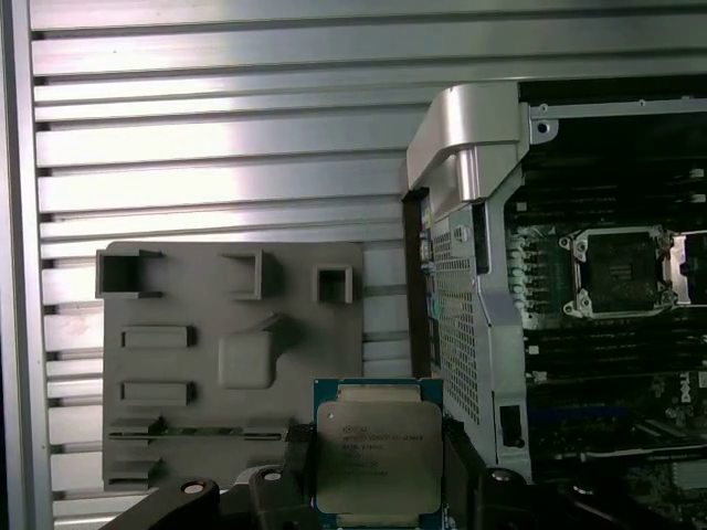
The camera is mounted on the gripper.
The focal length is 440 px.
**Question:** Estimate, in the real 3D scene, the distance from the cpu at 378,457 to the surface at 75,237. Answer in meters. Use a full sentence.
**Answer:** As the crow flies, the cpu at 378,457 to the surface at 75,237 is 0.350 m.

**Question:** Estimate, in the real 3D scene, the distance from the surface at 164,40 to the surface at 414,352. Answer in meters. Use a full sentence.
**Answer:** As the crow flies, the surface at 164,40 to the surface at 414,352 is 0.347 m.

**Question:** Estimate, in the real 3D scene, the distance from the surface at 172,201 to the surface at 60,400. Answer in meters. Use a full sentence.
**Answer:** As the crow flies, the surface at 172,201 to the surface at 60,400 is 0.198 m.

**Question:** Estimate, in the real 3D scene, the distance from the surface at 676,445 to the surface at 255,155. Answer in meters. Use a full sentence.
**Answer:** As the crow flies, the surface at 676,445 to the surface at 255,155 is 0.384 m.

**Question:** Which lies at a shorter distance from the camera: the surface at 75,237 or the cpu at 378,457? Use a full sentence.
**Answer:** The nearer to the camera, of the surface at 75,237 and the cpu at 378,457, is the cpu at 378,457.

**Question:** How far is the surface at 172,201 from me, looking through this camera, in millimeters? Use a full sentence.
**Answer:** The distance from the camera to the surface at 172,201 is 378 mm.

